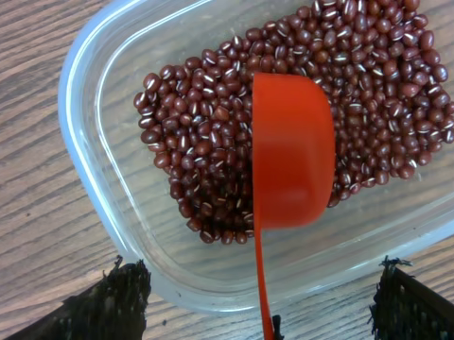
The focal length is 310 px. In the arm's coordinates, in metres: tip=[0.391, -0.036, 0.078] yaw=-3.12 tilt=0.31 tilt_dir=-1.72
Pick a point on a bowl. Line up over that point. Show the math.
Bowl: at (144, 33)
Where the gripper would land: (261, 228)
Error right in the image ≈ -0.063 m
Error up in the image ≈ 0.098 m
Image right, in the arm's axes = (cos(yaw), sin(yaw)) = (cos(-3.12), sin(-3.12)) = (-1.000, -0.022)
Image up, in the arm's axes = (-sin(yaw), cos(yaw)) = (0.022, -1.000)
Move = error right × image right + error up × image up = -0.063 × (-1.000, -0.022) + 0.098 × (0.022, -1.000) = (0.065, -0.097) m
New position = tip + move = (0.391, -0.036) + (0.065, -0.097) = (0.456, -0.133) m
Distance to move = √(0.065² + (-0.097)²) = 0.117 m
Already lined up (within 0.02 m)? 0.117 ≥ 0.02, so no
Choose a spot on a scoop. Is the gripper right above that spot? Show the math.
Scoop: at (293, 132)
Where the gripper would land: (261, 228)
Error right in the image ≈ 0.009 m
Error up in the image ≈ 0.046 m
Image right, in the arm's axes = (cos(yaw), sin(yaw)) = (cos(-3.12), sin(-3.12)) = (-1.000, -0.022)
Image up, in the arm's axes = (-sin(yaw), cos(yaw)) = (0.022, -1.000)
Move = error right × image right + error up × image up = 0.009 × (-1.000, -0.022) + 0.046 × (0.022, -1.000) = (-0.008, -0.046) m
New position = tip + move = (0.391, -0.036) + (-0.008, -0.046) = (0.383, -0.082) m
Distance to move = √((-0.008)² + (-0.046)²) = 0.047 m
Lined up (within 0.02 m)? 0.047 ≥ 0.02, so no
